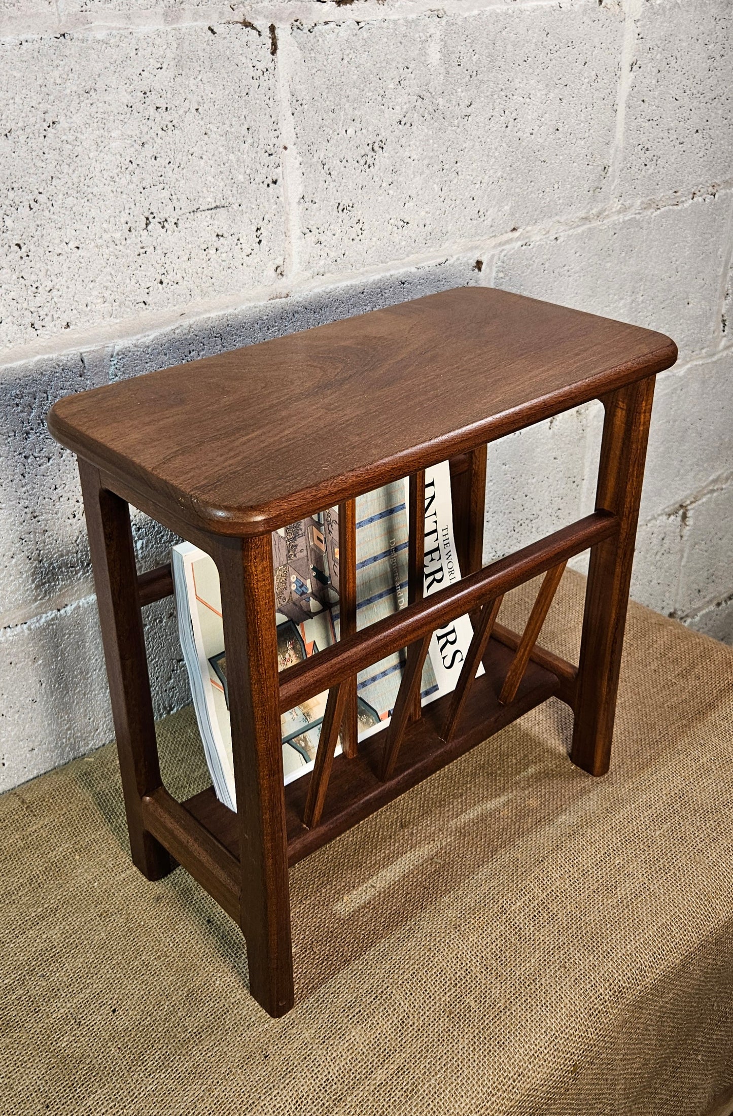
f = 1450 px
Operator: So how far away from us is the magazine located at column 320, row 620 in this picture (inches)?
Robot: 45.8 in.
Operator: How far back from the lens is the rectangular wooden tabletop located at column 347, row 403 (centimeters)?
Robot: 101.0 cm.
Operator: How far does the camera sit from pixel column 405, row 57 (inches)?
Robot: 50.1 in.
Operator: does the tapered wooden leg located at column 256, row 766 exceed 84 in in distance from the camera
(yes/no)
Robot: No.
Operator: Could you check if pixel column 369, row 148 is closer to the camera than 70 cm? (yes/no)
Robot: No.
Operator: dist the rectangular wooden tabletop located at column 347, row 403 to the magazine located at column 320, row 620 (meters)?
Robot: 0.222 m.
